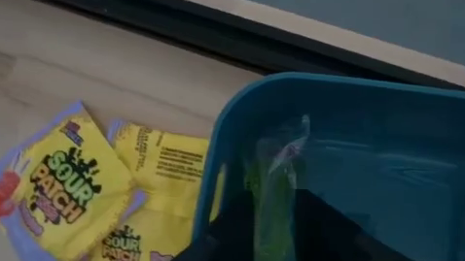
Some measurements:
- Would a ruler show the yellow packet at [55, 191] as wider than 1 inch? (yes/no)
- yes
- Looking at this photo, what's the depth of the teal bin, in inches?
- 6.3 inches
